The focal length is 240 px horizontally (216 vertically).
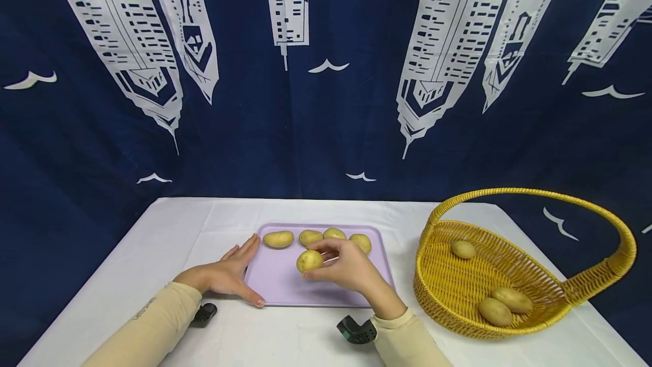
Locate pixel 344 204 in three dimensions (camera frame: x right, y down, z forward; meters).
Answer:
(0.073, 0.066, 0.706)

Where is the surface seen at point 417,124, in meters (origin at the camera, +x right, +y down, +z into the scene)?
(0.216, -0.147, 0.536)

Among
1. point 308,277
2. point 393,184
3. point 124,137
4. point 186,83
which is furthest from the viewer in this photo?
point 393,184

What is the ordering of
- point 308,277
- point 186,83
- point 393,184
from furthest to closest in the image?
point 393,184 > point 186,83 > point 308,277

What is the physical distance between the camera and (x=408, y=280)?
50.9 cm

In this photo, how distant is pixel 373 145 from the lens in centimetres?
59.7

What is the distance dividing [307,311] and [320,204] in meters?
0.321

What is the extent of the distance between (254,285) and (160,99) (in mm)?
468

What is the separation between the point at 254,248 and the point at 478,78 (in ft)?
1.913

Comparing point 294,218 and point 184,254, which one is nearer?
point 184,254

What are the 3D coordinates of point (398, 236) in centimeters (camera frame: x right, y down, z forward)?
(19.7, 14.5, 60.4)

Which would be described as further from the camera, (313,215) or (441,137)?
(313,215)

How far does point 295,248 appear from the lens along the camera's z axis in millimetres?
566

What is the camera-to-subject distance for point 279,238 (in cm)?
54.0

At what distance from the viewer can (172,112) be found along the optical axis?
530 mm

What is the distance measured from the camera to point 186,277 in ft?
1.292

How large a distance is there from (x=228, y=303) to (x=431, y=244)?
1.501 feet

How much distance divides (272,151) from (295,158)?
58 mm

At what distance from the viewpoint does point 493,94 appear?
48.5 cm

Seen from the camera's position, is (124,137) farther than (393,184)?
No

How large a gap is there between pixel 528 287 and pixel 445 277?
154 mm

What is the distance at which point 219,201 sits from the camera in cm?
68.2

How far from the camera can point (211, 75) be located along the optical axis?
0.447m
